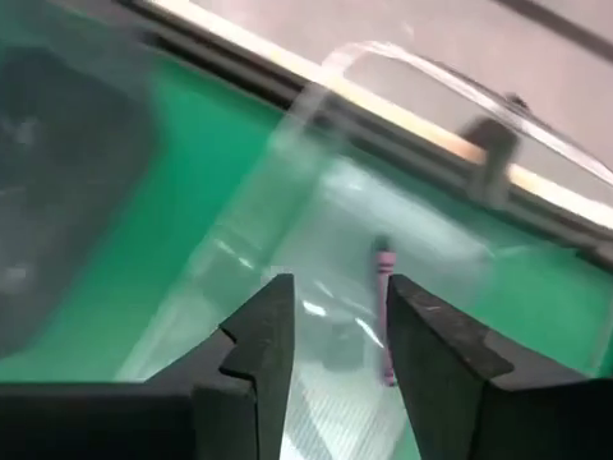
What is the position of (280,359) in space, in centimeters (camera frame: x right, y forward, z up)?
(-0.5, 7.4, -2.3)

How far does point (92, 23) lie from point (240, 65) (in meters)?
0.09

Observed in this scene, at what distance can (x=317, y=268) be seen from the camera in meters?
0.27

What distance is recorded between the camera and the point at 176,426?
0.03 metres

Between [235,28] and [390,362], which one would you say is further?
[235,28]

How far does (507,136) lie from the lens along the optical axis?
0.27m

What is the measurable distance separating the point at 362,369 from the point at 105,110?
23.6 cm

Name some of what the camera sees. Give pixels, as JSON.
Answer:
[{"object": "purple crayon", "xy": [385, 307]}]

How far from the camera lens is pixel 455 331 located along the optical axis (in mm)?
75

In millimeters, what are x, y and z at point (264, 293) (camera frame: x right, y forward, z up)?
(-9, 92, -14)

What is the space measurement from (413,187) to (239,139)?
0.12 metres

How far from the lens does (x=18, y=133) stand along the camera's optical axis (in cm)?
26.8

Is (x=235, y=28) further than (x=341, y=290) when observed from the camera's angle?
Yes

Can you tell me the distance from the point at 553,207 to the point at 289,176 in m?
0.18

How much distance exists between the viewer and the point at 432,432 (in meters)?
0.08

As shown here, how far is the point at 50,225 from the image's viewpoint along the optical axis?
25.9 cm

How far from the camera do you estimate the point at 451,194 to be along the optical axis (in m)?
0.28
